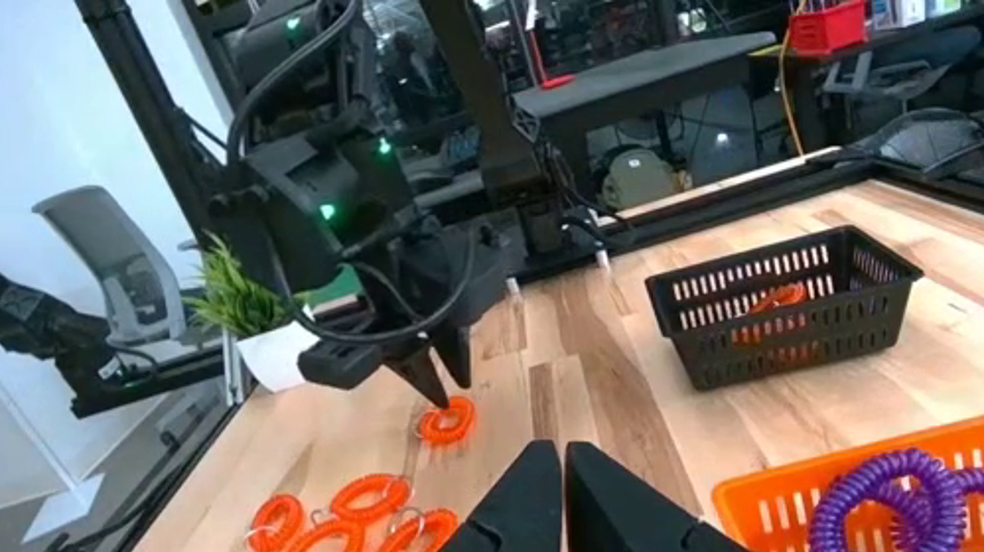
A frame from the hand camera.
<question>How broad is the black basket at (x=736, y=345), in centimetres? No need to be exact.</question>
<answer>Probably around 15 centimetres.</answer>
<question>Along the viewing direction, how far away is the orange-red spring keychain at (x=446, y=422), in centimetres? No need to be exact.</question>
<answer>Depth: 51 centimetres.</answer>
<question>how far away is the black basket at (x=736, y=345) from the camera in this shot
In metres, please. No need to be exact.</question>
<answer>Its depth is about 0.41 metres.</answer>
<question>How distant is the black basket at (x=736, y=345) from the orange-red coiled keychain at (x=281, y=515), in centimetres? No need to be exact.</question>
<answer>My estimate is 34 centimetres.</answer>
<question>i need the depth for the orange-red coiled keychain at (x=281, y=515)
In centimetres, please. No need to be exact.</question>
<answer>The orange-red coiled keychain at (x=281, y=515) sits about 46 centimetres away.</answer>
